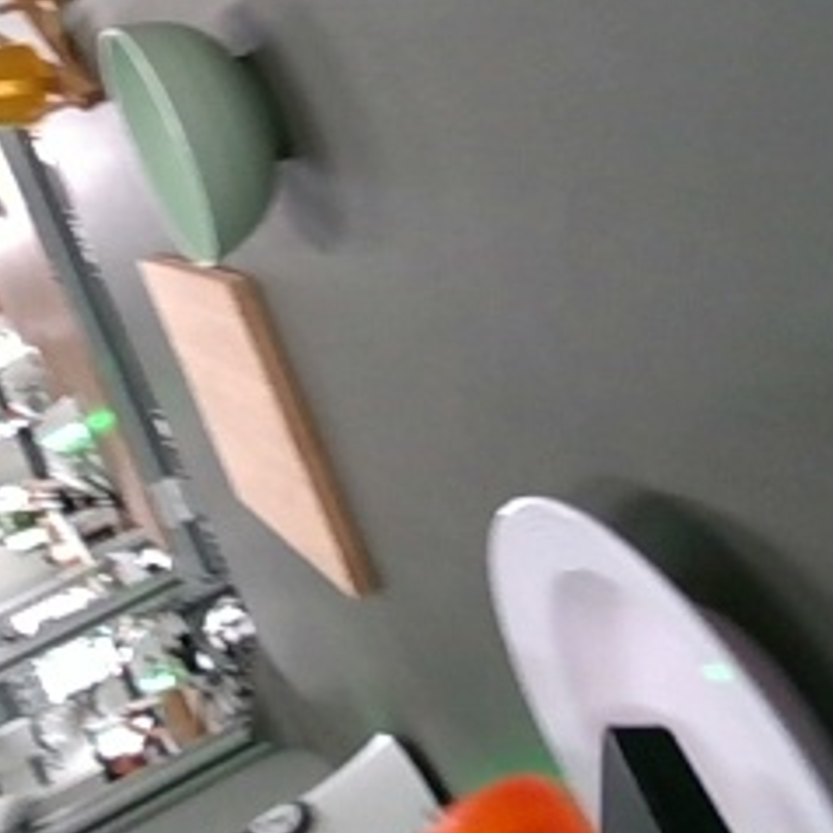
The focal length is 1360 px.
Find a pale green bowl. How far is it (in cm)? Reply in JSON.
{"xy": [197, 110], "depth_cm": 65.3}
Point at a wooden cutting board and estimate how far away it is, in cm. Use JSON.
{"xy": [211, 313], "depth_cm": 96.9}
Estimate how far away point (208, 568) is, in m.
2.039
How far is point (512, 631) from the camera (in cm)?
54.2
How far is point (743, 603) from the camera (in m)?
0.428
